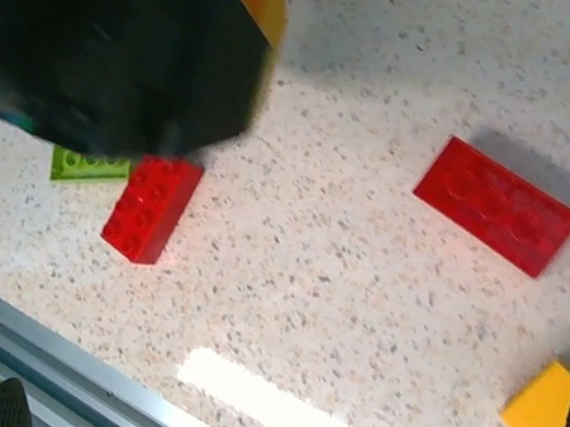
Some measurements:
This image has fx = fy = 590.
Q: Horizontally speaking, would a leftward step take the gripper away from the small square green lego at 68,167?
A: No.
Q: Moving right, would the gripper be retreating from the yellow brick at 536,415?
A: No.
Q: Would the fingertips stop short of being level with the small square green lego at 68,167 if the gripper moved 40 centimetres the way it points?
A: No.
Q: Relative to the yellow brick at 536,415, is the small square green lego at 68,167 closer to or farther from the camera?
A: farther
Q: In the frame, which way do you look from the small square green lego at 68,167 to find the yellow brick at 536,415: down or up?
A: down
